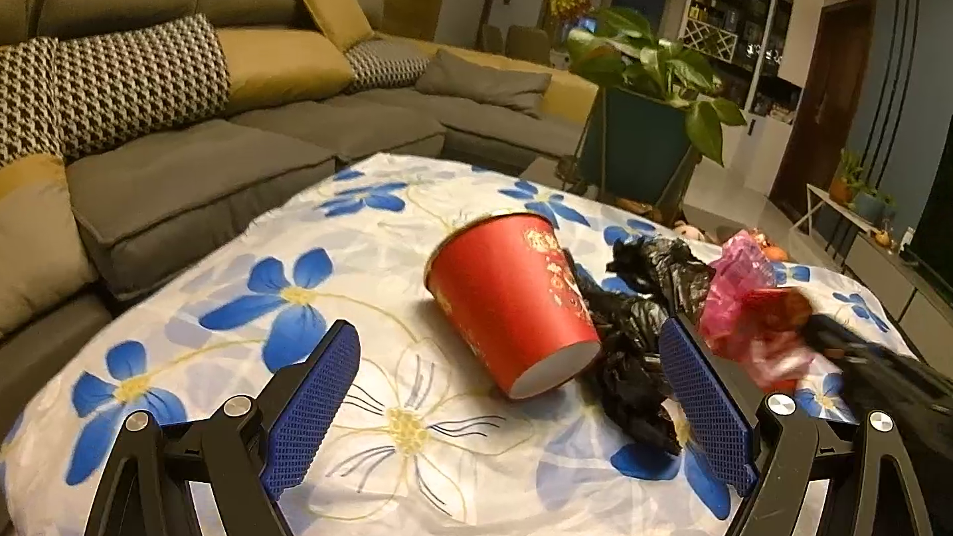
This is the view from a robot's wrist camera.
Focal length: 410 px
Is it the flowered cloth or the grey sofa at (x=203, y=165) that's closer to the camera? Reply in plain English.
Weighing the flowered cloth against the grey sofa for camera distance, the nearer is the flowered cloth.
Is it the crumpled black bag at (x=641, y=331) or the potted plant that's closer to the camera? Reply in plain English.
Weighing the crumpled black bag at (x=641, y=331) against the potted plant for camera distance, the nearer is the crumpled black bag.
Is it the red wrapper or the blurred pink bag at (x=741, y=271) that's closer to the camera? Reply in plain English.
Weighing the red wrapper against the blurred pink bag at (x=741, y=271) for camera distance, the nearer is the red wrapper.
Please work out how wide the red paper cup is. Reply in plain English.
The width of the red paper cup is 64 mm.
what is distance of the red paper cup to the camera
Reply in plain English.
Measured from the camera, the red paper cup is 184 mm away.
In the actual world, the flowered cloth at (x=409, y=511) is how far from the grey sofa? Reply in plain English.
The real-world distance between the flowered cloth and the grey sofa is approximately 779 mm.
